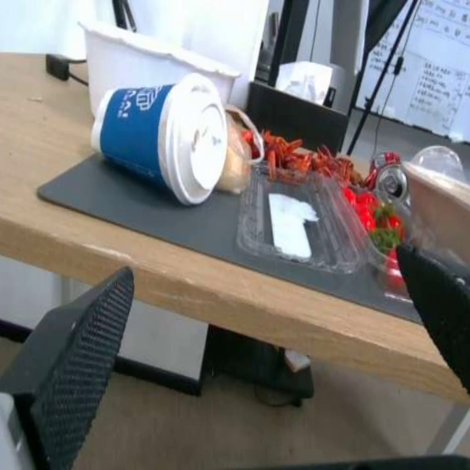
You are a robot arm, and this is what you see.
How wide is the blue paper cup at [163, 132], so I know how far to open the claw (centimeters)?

approximately 11.8 cm

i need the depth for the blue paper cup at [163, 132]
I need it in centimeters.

approximately 24.9 cm

